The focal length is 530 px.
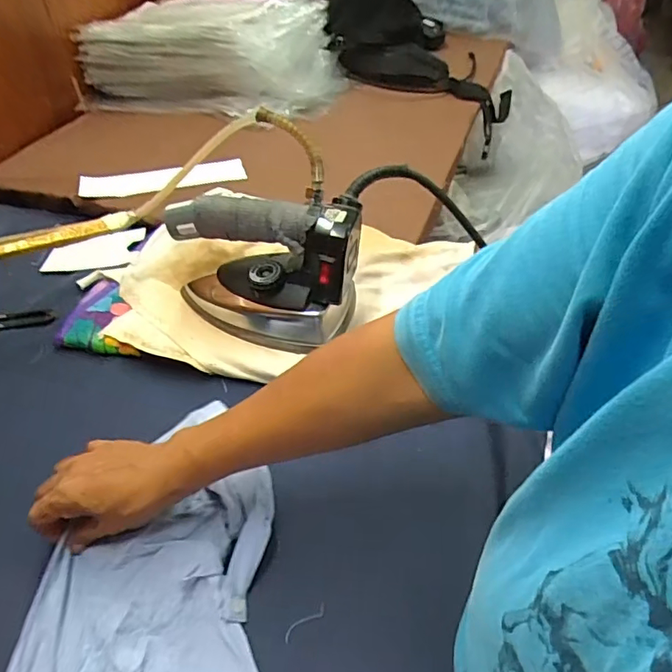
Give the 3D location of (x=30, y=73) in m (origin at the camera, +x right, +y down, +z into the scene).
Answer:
(-0.509, -0.436, 0.893)

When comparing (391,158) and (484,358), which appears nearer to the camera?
(484,358)

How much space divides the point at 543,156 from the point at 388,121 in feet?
1.048

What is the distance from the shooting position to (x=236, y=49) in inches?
33.23

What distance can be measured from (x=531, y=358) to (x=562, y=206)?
72 millimetres

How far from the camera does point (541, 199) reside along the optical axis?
95.2 cm

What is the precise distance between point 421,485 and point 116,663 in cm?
26.6

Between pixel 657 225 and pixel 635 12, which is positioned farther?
pixel 635 12

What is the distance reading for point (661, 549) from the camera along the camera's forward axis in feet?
0.553

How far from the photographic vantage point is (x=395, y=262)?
0.608m

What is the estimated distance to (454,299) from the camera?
291 mm

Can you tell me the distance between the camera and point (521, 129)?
1072mm

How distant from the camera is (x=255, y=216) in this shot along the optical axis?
495mm

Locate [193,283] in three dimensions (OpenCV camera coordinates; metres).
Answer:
(-0.163, -0.059, 0.605)

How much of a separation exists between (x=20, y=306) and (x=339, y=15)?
2.571ft

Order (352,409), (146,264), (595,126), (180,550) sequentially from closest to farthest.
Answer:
(352,409) → (180,550) → (146,264) → (595,126)

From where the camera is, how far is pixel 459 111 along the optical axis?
3.248 feet

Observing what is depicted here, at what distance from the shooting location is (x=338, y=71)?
1.036 metres

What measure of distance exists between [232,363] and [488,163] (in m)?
0.788

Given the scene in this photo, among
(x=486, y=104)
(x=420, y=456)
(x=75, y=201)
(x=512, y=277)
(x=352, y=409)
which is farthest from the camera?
(x=486, y=104)

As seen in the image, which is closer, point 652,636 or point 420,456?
point 652,636

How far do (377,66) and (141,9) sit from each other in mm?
496

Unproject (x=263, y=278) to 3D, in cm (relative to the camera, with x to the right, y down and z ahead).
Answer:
(-7.2, -5.6, 51.9)
